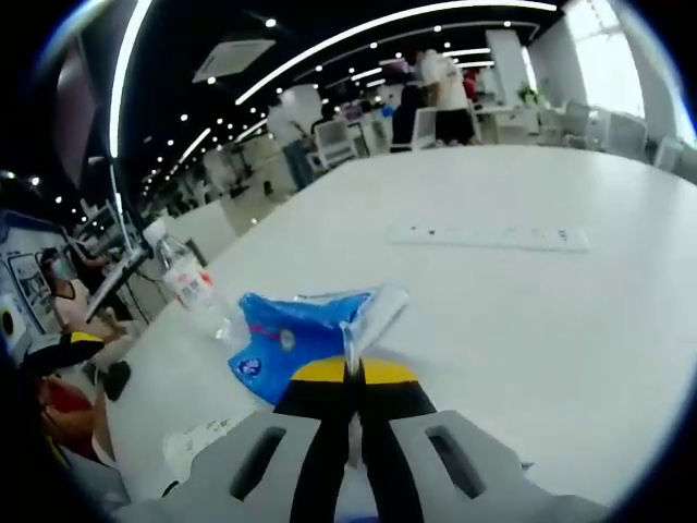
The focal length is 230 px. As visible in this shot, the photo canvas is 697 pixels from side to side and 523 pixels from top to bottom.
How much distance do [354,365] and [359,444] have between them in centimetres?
8.9

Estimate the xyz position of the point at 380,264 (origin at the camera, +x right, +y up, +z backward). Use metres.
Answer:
(0.035, -0.009, -0.297)

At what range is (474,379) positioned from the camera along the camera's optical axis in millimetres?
140

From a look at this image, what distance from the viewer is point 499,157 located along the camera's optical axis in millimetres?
510

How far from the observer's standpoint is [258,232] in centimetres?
56.6

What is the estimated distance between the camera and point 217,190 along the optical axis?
4238mm

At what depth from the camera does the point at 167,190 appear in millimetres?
3512

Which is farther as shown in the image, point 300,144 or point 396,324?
point 300,144

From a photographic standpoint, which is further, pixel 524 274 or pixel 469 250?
pixel 469 250

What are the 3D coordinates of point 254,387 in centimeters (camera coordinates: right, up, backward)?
(-7.4, -9.7, -14.1)

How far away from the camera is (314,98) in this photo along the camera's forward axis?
3.115 metres

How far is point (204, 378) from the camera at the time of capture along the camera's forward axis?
0.213m

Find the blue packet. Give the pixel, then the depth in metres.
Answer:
[293, 332], 0.155 metres

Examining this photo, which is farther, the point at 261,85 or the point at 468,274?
the point at 261,85

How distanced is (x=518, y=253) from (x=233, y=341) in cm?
37.2

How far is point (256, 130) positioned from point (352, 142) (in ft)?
9.832

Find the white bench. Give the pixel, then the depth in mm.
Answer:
(523, 294), 180 mm

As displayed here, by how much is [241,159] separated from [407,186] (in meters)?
4.963

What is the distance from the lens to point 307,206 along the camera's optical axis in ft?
1.979
